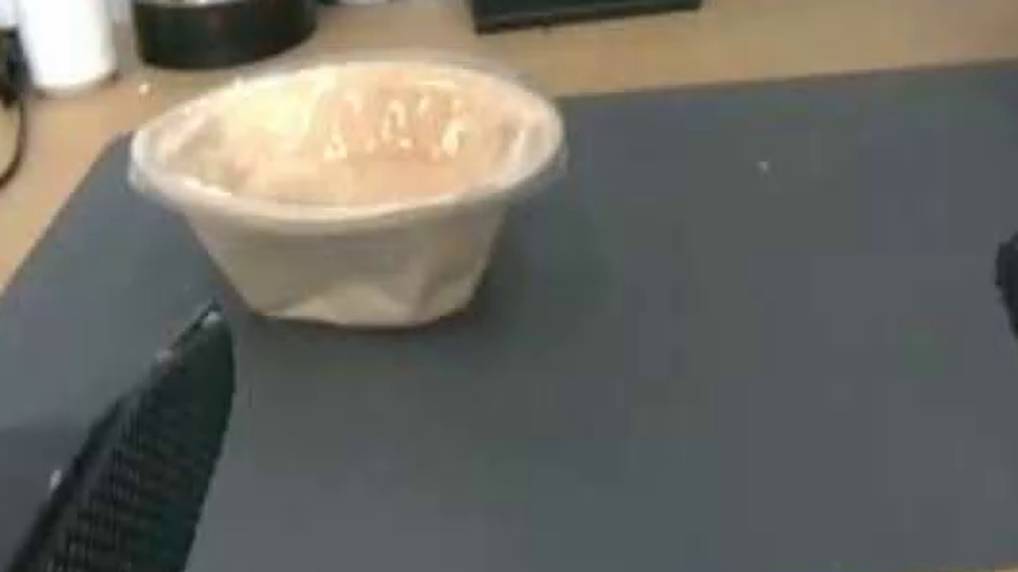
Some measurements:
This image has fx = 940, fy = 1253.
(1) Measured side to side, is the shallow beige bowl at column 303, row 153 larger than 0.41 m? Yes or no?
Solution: No
